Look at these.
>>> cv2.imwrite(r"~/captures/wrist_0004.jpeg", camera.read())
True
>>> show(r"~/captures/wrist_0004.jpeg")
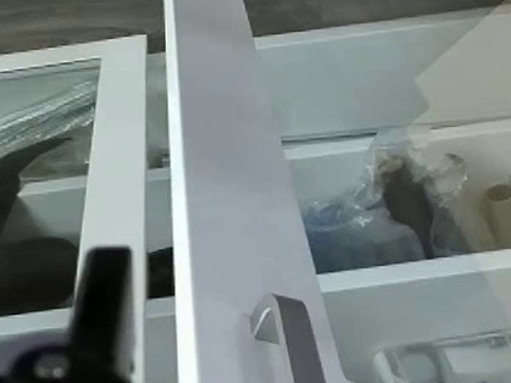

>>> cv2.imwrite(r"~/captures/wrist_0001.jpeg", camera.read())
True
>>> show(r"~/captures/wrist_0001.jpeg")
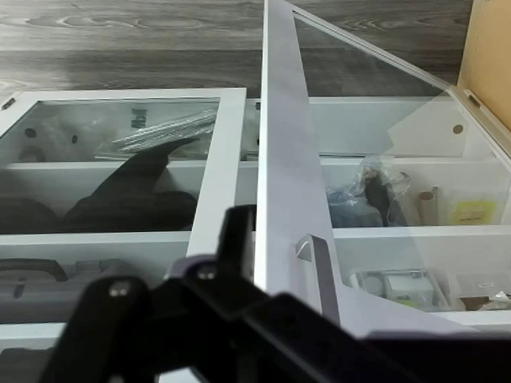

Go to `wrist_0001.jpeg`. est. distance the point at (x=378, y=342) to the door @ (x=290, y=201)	33 centimetres.
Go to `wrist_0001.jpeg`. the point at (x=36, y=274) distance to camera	84 centimetres.
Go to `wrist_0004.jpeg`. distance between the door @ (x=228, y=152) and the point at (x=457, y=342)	49 centimetres.
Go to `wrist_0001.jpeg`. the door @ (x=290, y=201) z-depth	43 centimetres.
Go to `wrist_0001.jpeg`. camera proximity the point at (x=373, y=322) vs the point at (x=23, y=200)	The point at (x=373, y=322).
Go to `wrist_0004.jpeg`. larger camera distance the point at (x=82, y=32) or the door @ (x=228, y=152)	The point at (x=82, y=32).
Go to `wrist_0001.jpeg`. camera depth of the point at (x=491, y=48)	120 centimetres.
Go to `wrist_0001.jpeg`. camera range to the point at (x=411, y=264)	89 centimetres.
